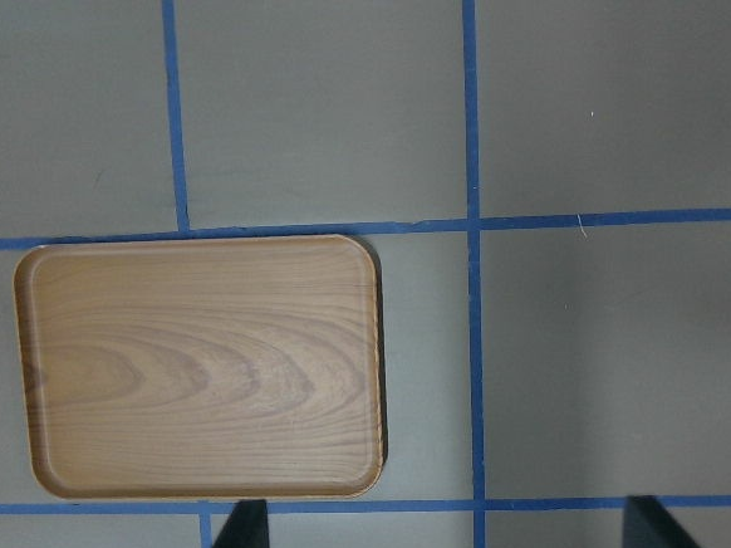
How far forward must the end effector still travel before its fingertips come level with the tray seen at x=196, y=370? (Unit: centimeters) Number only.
34.0
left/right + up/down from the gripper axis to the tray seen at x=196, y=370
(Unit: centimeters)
left by 18.5; down by 3.6
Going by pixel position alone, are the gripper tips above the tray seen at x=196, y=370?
no
